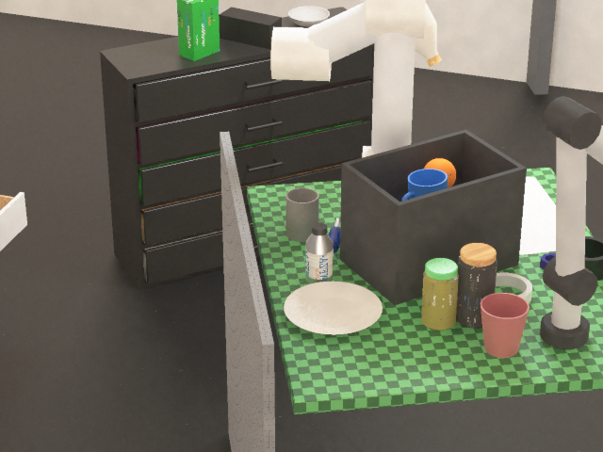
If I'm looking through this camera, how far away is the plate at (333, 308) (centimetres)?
287 cm.
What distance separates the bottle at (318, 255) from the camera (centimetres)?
291 cm.
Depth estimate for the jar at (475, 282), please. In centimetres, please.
276 cm.
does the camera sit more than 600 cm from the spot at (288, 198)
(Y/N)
N.
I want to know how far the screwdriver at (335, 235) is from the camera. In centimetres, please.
307 cm.
